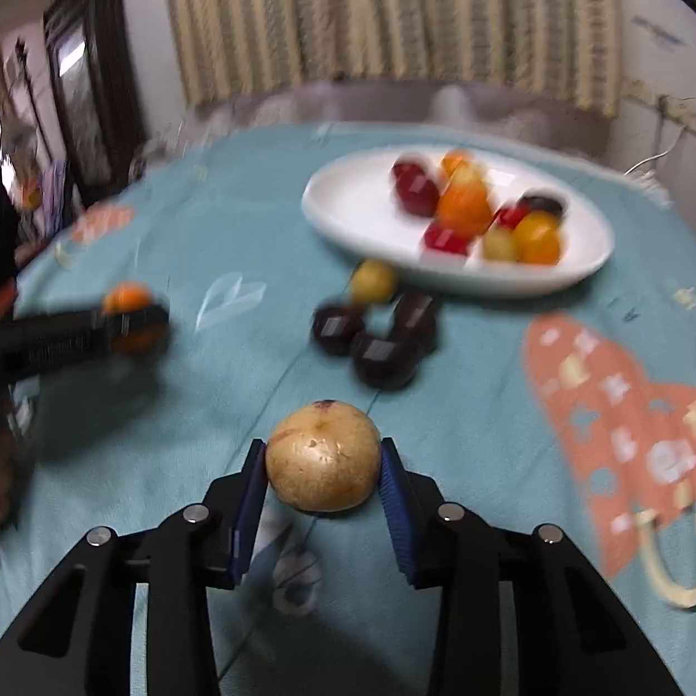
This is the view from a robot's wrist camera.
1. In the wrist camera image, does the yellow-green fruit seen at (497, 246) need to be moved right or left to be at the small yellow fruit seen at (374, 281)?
Left.
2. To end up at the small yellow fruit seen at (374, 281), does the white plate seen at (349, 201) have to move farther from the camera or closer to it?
Closer.
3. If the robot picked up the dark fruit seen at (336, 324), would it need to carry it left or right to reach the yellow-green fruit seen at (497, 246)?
Right.
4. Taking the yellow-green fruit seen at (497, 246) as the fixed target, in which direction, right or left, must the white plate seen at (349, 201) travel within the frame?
Right.
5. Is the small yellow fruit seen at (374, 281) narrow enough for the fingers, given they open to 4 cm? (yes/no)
Yes.
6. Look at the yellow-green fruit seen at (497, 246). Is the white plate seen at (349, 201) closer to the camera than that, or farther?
Farther.
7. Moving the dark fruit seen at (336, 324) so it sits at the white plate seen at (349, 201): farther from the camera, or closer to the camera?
Farther.
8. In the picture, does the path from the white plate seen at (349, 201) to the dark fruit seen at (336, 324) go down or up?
Down.
